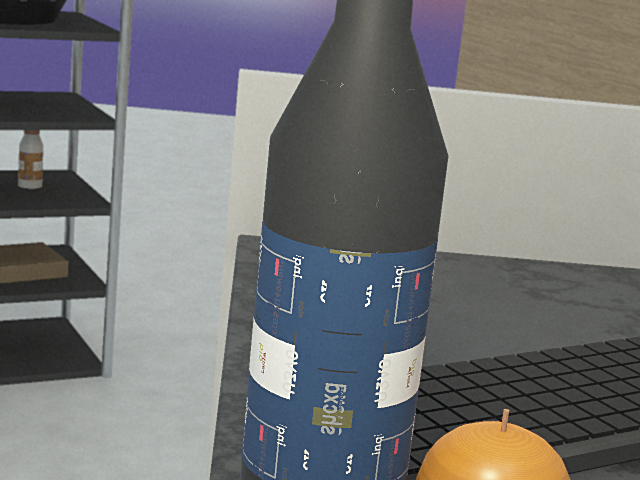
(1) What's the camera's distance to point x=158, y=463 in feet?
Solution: about 6.7 ft
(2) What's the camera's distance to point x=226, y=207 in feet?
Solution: about 11.9 ft
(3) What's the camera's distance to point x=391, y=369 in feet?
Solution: about 1.7 ft
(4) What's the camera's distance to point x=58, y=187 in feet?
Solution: about 7.8 ft
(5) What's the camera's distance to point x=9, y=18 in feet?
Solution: about 7.0 ft
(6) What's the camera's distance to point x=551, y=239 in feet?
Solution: about 3.5 ft
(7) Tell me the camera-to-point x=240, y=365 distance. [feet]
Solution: about 2.5 ft
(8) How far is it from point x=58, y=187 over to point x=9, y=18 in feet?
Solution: about 1.2 ft
